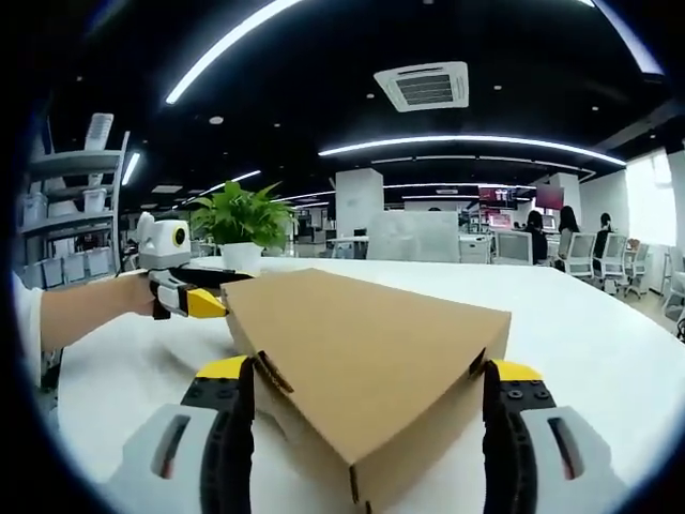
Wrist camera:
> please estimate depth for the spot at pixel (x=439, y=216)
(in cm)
Close to 105.0 cm.
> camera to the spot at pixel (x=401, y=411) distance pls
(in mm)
Maybe 71 mm.
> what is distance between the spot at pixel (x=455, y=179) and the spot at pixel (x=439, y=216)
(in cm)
Best guess: 488.6 cm.
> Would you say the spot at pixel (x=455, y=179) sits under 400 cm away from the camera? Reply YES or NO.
NO.
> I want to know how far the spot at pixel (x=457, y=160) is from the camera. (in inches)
171.4 in from the camera.
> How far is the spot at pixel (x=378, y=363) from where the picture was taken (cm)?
10.3 cm.
